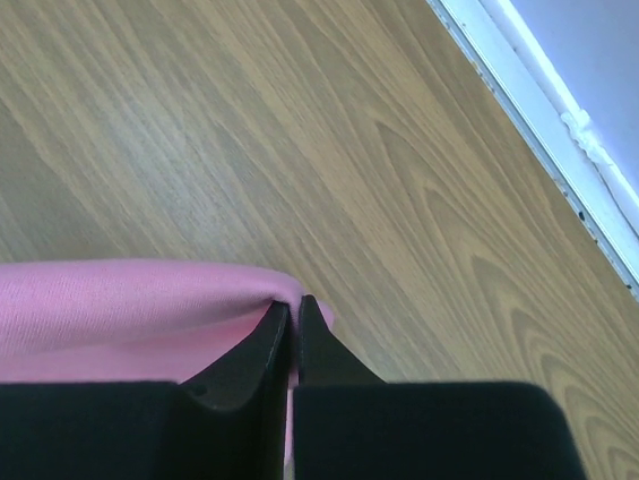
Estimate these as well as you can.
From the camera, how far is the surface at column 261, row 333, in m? Approximately 0.109 meters.
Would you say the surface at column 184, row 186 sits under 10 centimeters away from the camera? No.
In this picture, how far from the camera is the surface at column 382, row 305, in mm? Its depth is about 236 millimeters.
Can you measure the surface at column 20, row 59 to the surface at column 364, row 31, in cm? It's about 18.6 centimeters.
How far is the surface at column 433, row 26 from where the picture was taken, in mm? The camera is 258 millimeters from the surface at column 433, row 26.
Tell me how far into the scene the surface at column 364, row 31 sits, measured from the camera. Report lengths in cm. Somewhere near 25.3 centimeters.
